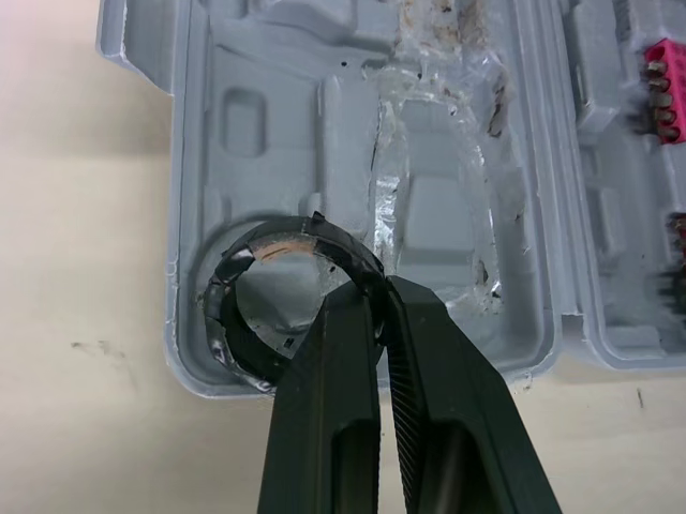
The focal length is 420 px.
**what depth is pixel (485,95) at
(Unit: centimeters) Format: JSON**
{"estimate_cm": 15.9}

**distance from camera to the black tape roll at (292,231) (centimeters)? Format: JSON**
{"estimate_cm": 8.5}

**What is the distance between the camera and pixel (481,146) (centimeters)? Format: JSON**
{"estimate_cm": 15.5}

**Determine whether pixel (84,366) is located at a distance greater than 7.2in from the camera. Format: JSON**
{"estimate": false}

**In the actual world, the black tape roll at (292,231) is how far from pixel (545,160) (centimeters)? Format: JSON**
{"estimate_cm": 11.3}

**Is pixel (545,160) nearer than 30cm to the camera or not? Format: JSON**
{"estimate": true}

